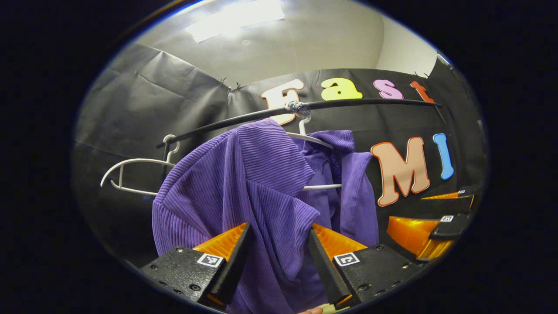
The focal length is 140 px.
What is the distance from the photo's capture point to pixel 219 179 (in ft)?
0.423

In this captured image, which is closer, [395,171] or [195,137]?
[395,171]

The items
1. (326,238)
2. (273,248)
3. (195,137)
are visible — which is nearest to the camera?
(326,238)

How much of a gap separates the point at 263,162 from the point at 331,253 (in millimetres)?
113

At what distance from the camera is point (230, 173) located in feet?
0.411

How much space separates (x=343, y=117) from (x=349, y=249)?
2.097 feet

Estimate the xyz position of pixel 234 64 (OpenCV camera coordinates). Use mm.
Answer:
(-622, -1507, 1474)

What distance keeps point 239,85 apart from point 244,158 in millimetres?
1042

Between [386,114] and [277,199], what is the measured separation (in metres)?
0.708

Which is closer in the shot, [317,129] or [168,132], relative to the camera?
[168,132]

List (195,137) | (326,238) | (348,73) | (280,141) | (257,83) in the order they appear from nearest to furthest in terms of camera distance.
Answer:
(326,238) < (280,141) < (195,137) < (348,73) < (257,83)

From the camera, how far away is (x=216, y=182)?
0.417 ft

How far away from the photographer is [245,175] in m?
0.135

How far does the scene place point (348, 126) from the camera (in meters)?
0.554

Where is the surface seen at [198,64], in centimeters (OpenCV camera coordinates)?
(-119.1, -159.2, 135.5)

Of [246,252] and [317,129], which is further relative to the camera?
[317,129]

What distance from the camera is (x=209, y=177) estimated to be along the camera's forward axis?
0.408 ft

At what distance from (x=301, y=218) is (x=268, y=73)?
2.140 m

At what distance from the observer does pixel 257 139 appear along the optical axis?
0.489 feet

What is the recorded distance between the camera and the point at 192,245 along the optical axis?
0.081 m

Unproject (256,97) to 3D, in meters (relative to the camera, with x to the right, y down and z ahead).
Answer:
(-0.139, -0.440, 0.805)

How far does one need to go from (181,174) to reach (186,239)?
0.230ft

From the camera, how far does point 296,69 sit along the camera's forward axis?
159.2 centimetres
